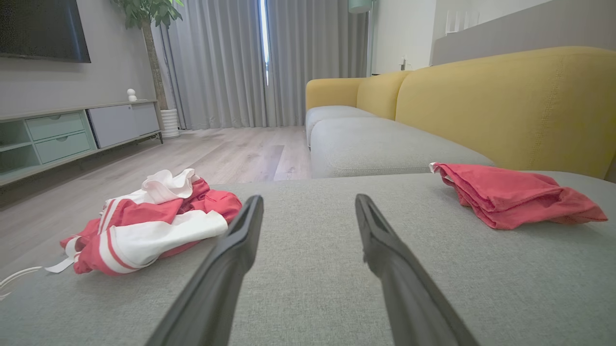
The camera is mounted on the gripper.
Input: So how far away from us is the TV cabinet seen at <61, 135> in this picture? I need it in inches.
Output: It's 60.9 in away.
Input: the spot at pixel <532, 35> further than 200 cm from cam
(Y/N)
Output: N
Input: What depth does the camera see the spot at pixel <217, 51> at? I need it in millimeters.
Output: Looks like 3346 mm.
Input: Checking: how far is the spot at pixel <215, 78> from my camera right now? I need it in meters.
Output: The depth is 3.471 m.
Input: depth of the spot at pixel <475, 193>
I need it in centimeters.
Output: Somewhere near 32.9 cm.
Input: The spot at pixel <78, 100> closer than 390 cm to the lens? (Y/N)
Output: Y
